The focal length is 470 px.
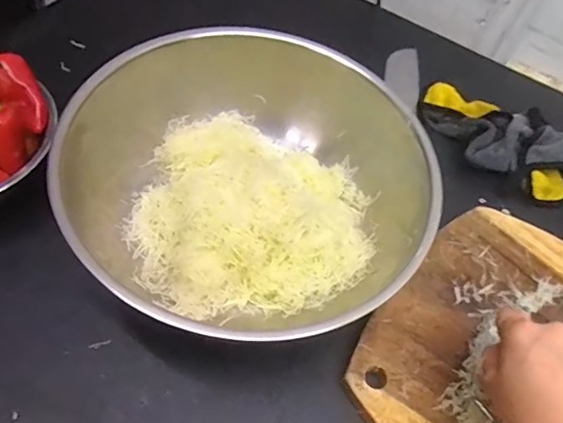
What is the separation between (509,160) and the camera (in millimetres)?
538

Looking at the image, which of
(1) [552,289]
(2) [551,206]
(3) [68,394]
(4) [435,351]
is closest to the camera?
(3) [68,394]

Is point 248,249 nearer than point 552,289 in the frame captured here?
Yes

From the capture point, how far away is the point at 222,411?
37.9 centimetres

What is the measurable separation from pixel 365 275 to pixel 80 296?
25.5 centimetres

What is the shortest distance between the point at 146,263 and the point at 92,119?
136mm

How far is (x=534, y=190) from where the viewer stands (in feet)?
1.78

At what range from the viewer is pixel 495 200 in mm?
545

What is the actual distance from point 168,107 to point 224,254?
17.5 centimetres

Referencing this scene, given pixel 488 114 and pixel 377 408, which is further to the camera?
pixel 488 114

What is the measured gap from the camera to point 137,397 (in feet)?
1.23

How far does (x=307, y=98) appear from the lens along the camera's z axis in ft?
1.66

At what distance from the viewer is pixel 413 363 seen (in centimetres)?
39.5

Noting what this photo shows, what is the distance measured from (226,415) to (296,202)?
0.19m

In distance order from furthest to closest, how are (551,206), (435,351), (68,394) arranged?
1. (551,206)
2. (435,351)
3. (68,394)

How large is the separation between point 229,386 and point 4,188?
252 mm

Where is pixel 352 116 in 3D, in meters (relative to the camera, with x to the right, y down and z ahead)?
(0.074, -0.098, 0.486)

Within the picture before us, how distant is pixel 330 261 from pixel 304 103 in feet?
0.59

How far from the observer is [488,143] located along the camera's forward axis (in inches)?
21.29

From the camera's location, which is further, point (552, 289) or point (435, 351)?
point (552, 289)

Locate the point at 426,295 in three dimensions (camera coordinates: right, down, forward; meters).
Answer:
(0.135, 0.079, 0.434)

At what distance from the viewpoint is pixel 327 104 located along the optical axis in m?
0.50

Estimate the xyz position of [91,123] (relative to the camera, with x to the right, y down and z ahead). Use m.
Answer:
(-0.166, -0.076, 0.406)
